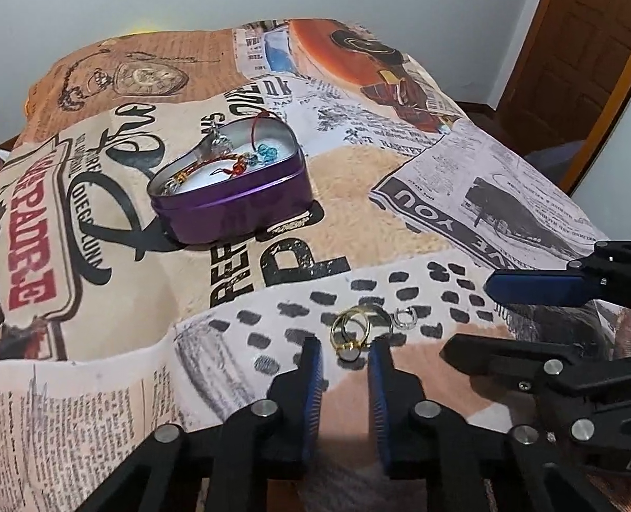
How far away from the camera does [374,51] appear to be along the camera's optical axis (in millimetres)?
556

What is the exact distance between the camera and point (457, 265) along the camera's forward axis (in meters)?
0.163

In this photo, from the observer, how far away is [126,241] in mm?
190

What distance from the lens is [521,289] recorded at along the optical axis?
136mm

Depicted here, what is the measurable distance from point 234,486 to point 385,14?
169.1 cm

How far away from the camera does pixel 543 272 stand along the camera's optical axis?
127mm

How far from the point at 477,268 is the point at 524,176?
0.708 feet

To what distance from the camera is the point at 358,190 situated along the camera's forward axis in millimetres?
197

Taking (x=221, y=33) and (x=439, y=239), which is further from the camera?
(x=221, y=33)

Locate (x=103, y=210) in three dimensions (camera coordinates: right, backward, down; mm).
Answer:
(-157, -198, -34)

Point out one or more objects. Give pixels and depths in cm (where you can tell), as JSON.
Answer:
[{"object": "small silver ring", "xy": [405, 318]}, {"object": "wooden door", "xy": [594, 24]}, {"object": "purple heart-shaped tin", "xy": [235, 191], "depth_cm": 15.9}]

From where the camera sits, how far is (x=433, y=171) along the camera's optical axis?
25.4 cm

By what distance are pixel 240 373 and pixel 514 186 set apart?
0.979 ft

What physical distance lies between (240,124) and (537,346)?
0.746ft

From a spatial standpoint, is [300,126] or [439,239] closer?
[439,239]

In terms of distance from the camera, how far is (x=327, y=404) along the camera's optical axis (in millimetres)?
110

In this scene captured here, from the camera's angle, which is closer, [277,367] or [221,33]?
[277,367]

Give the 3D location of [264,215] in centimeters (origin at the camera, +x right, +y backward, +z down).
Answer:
(-2.8, -17.3, -2.2)
